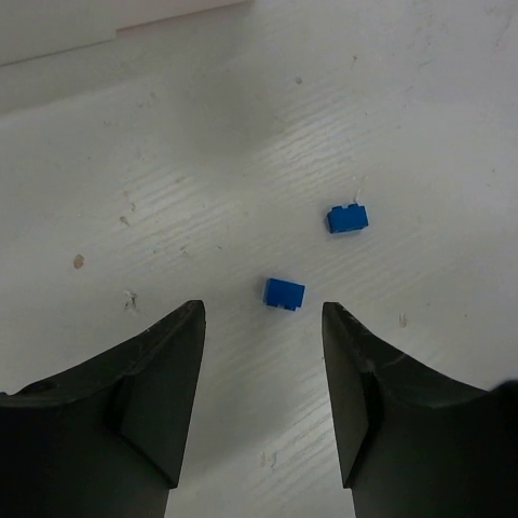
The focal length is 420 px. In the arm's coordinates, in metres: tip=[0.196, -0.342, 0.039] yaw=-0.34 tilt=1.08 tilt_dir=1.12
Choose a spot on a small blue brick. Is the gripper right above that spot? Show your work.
Small blue brick: at (281, 294)
Going straight down, the gripper lands at: (257, 316)
Gap right in the image ≈ 0.009 m
Gap up in the image ≈ 0.008 m
Image right, in the arm's axes = (cos(yaw), sin(yaw)) = (cos(-0.34), sin(-0.34)) = (0.943, -0.333)
Image up, in the arm's axes = (-sin(yaw), cos(yaw)) = (0.333, 0.943)
Move = gap right × image right + gap up × image up = 0.009 × (0.943, -0.333) + 0.008 × (0.333, 0.943) = (0.011, 0.005) m
Goal = tip + move = (0.196, -0.342) + (0.011, 0.005) = (0.207, -0.337) m
Distance to move = √(0.011² + 0.005²) = 0.012 m
Lined up (within 0.02 m)? 0.012 < 0.02, so yes
